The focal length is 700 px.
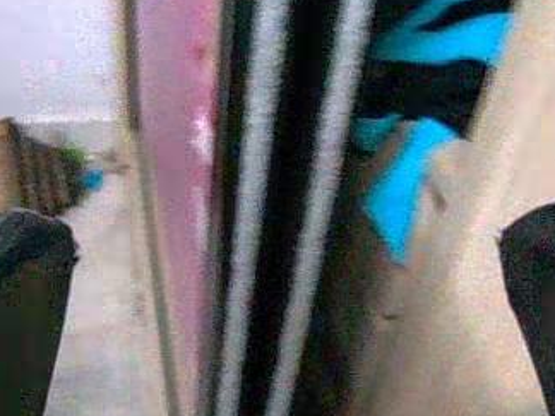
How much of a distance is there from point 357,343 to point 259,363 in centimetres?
17.8

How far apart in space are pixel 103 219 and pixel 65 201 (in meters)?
0.075

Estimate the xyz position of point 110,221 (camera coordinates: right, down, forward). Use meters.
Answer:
(-0.284, 0.023, 1.179)

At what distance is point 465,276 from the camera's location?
0.434 meters

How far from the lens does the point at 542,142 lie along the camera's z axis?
375 mm

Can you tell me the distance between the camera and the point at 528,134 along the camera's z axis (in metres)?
0.369

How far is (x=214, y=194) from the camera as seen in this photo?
1.138 ft

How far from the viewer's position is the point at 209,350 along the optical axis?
422 mm

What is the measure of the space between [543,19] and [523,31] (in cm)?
1.7

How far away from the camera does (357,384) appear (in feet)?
1.980

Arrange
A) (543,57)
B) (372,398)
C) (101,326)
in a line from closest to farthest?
(543,57) → (372,398) → (101,326)

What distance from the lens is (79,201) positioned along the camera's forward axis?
1.209 meters

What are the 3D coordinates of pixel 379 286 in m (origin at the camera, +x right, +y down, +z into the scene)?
(0.075, 0.059, 0.531)

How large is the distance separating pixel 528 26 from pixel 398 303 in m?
0.227

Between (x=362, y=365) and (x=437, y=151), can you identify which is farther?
(x=362, y=365)

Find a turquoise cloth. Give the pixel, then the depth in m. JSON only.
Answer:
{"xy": [447, 43], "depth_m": 0.472}

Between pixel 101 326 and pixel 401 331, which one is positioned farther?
pixel 101 326

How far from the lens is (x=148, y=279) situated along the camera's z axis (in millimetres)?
1003
